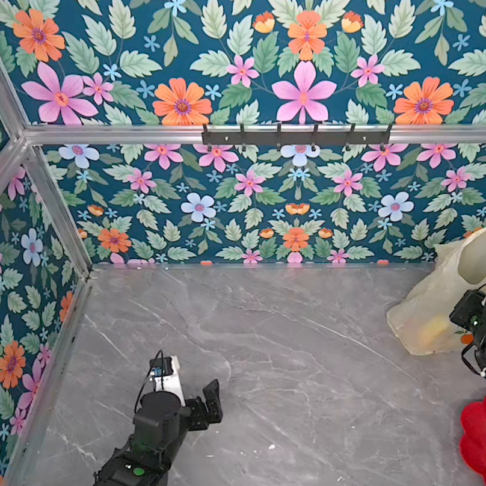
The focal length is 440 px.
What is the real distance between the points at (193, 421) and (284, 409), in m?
0.250
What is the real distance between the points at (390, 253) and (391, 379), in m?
0.401
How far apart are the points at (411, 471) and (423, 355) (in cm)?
27.0
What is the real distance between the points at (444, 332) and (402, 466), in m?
0.290
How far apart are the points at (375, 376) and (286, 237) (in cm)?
44.1
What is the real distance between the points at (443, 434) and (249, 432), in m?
0.410
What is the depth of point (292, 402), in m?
0.981
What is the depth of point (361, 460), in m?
0.896
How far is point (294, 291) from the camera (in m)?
1.178
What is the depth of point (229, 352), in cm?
105.7
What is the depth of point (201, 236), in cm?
119.4
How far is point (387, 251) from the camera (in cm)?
124.0
